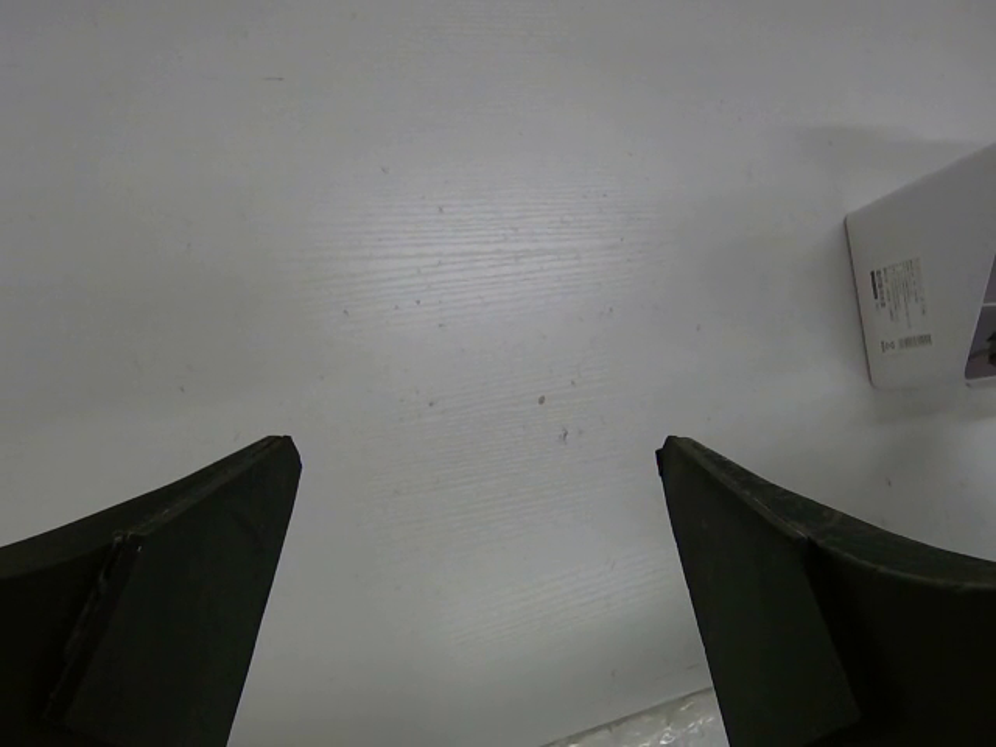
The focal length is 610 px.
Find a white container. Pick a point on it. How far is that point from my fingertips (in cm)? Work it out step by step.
Where the fingertips would meet: pixel (478, 448), depth ≈ 14.9 cm
White container: pixel (922, 240), depth ≈ 41.5 cm
Forward = object depth − fingertip depth = 41.5 − 14.9 = 26.6 cm
Right of the fingertips ≈ 29.5 cm
Down from the fingertips ≈ -11.4 cm
Distance = √(forward² + right² + down²) = √(26.6² + 29.5² + (-11.4)²) = 41.3 cm
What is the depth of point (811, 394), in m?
0.45
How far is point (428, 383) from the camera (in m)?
0.37
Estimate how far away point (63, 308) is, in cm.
31.8
